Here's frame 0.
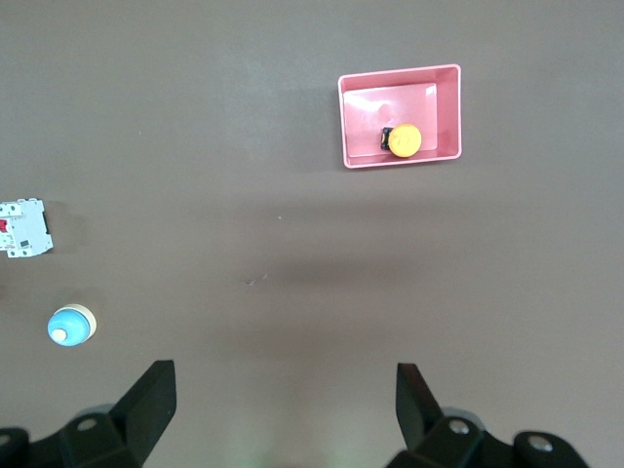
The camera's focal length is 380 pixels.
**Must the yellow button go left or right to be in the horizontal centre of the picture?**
left

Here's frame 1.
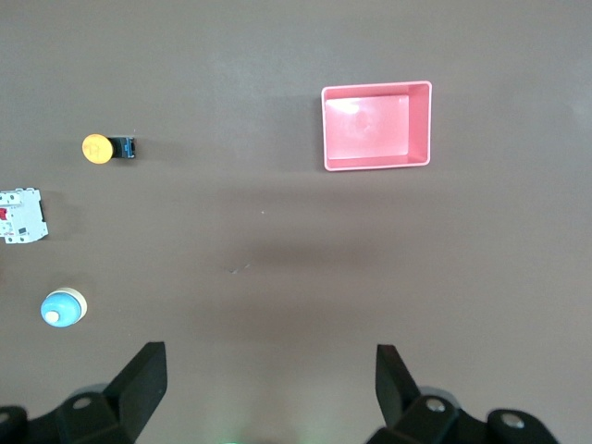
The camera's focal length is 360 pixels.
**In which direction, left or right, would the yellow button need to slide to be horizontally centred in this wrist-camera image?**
right

